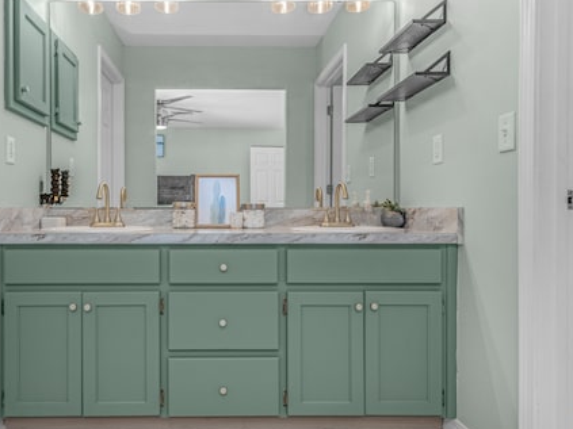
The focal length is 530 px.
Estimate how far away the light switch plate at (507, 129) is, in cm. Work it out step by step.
Edges: (506, 113), (506, 151)
True size ~ 12.4 cm
Apparent size = 151 - 113 = 38 px
Distance = focal length * true size / apparent size = 530 * 12.4 / 38 = 172.9 cm
